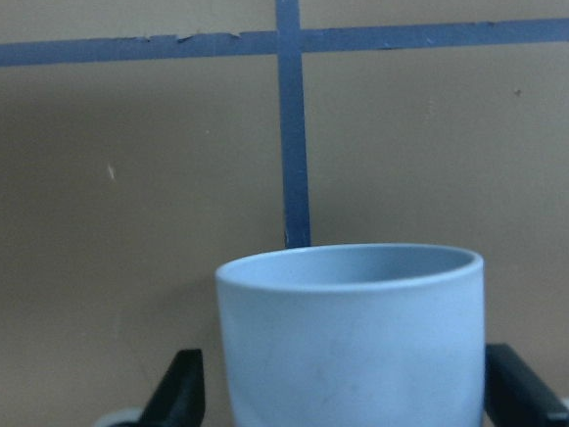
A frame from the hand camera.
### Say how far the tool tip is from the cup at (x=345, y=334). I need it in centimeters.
4.3

